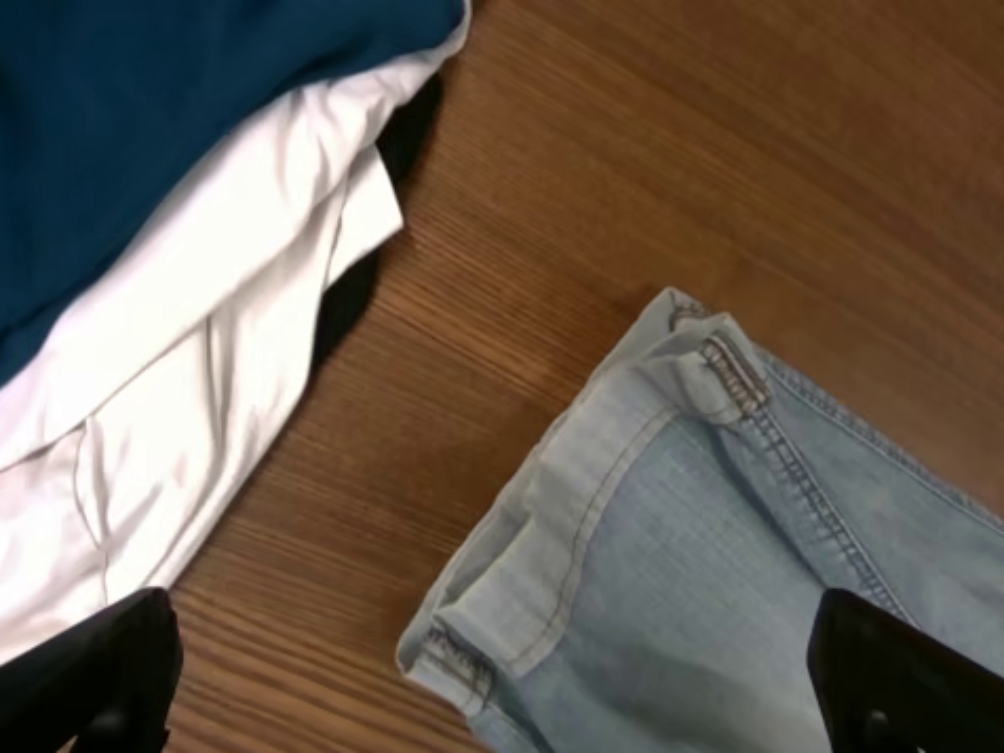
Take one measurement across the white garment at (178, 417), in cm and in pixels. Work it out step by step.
Physical size ≈ 7.7 cm
Edge pixels: (67, 311), (244, 480)
Size in pixels = √((244 - 67)² + (480 - 311)²) = 245 px
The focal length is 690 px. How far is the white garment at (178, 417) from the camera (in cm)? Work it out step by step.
Depth = focal length × physical size / size in pixels = 690 × 7.7 / 245 = 21.7 cm
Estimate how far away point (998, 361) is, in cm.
33.8
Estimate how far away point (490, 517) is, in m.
0.27
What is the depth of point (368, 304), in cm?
25.9
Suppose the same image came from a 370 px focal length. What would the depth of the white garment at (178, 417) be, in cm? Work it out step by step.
Depth = focal length × physical size / size in pixels = 370 × 7.7 / 245 = 11.6 cm
